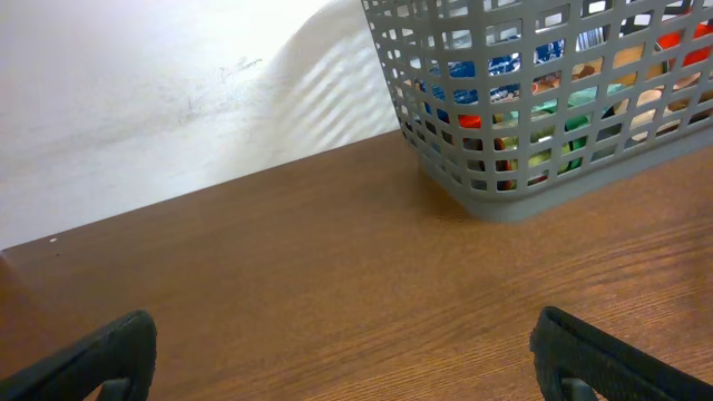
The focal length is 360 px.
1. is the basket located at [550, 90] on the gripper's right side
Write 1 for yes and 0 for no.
1
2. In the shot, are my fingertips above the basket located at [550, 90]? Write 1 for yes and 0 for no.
0
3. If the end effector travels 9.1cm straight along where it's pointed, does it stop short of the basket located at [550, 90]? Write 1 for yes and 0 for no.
1
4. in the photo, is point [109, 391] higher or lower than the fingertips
lower
